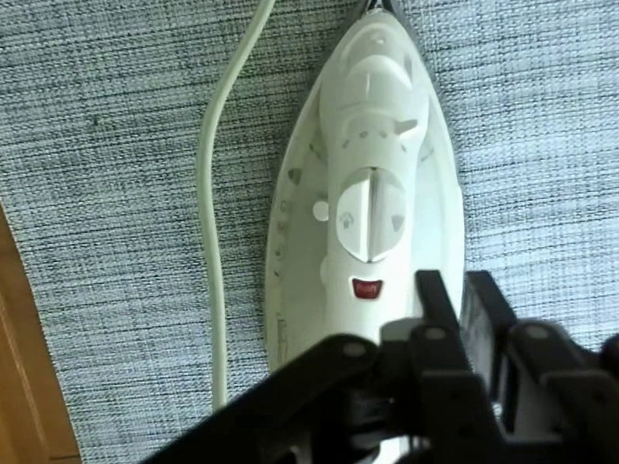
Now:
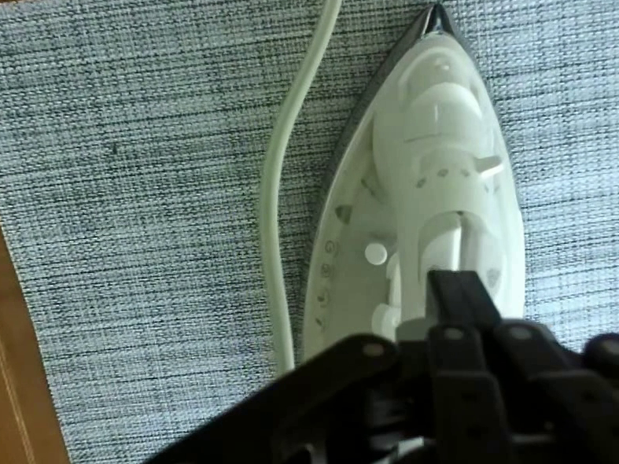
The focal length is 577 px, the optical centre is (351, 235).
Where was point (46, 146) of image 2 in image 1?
[35, 119]
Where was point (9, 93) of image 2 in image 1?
[0, 72]
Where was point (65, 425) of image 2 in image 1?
[60, 371]
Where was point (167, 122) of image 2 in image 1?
[142, 96]
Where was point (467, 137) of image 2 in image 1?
[392, 103]
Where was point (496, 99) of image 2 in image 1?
[439, 71]
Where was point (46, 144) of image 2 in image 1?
[35, 117]
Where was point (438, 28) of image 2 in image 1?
[379, 6]
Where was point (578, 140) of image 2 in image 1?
[516, 108]
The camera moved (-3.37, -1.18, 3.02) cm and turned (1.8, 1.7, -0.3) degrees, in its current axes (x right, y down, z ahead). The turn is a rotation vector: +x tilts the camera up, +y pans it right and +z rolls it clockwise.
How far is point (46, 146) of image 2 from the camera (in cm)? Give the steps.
Same point in image 1: (35, 119)
Lens distortion: small
With the camera's turn undone = (35, 119) rotated by (-1.8, -1.7, 0.3) degrees = (15, 134)
Parallax in x = 15 - 46 = -31 px
Pixels from centre = 15 - 351 = -336 px
Depth = (focal length · move right - pixels from centre · move ahead) / parallax = (577 · (-3.37) - (-336) · 3.02) / (-31) = (-1944.49 - (-1014.72)) / (-31) = -929.77 / (-31) = 30.0 cm
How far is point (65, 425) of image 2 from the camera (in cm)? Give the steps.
Same point in image 1: (60, 371)
Lens distortion: small
With the camera's turn undone = (60, 371) rotated by (-1.8, -1.7, 0.3) degrees = (35, 391)
Parallax in y = 391 - 425 = -34 px
Pixels from centre = 391 - 235 = 156 px
Depth = (focal length · move down - pixels from centre · move ahead) / parallax = (577 · (-1.18) - 156 · 3.02) / (-34) = (-680.86 - 471.12) / (-34) = -1151.98 / (-34) = 33.9 cm
